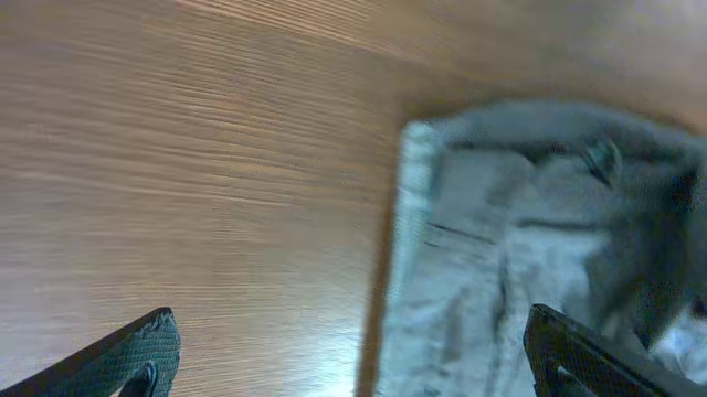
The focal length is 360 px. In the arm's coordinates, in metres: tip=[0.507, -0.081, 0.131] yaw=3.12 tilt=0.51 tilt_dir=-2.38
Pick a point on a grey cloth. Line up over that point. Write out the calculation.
Grey cloth: pixel (519, 235)
Going straight down, the gripper lands at: (270, 230)
Gap right in the picture ≈ 0.199 m
Gap up in the picture ≈ -0.015 m
Picture right, in the arm's axes = (cos(yaw), sin(yaw)) = (cos(3.12), sin(3.12)) = (-1.000, 0.022)
Picture up, in the arm's axes = (-sin(yaw), cos(yaw)) = (-0.022, -1.000)
Move = gap right × picture right + gap up × picture up = 0.199 × (-1.000, 0.022) + (-0.015) × (-0.022, -1.000) = (-0.199, 0.019) m
New position = tip + move = (0.507, -0.081) + (-0.199, 0.019) = (0.308, -0.062) m
Length of the move = √((-0.199)² + 0.019²) = 0.200 m
Lined up already (within 0.02 m)? 0.200 ≥ 0.02, so no
